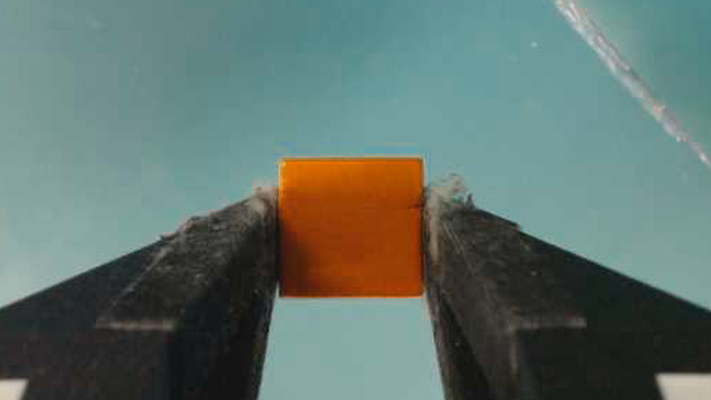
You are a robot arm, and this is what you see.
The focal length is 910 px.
<question>How much is the width of the block at (350, 212), in cm? No need to be exact.</question>
<answer>2</answer>
